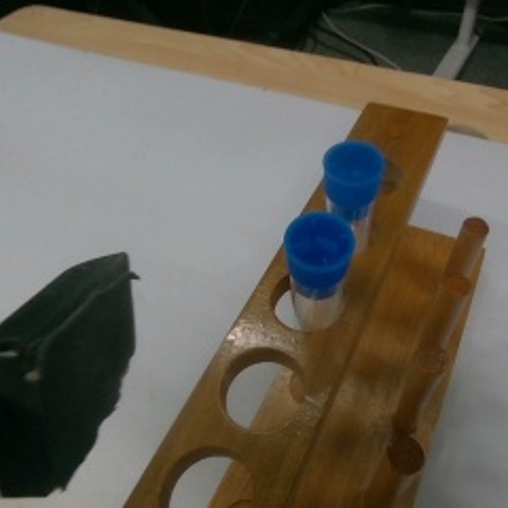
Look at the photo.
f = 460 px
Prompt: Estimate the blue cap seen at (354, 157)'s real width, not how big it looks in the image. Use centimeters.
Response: Approximately 1.5 centimeters

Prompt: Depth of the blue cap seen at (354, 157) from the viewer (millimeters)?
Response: Approximately 125 millimeters

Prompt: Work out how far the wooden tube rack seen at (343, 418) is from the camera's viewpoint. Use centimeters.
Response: Approximately 18.6 centimeters

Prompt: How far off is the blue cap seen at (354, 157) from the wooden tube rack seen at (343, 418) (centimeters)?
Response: Approximately 11.1 centimeters

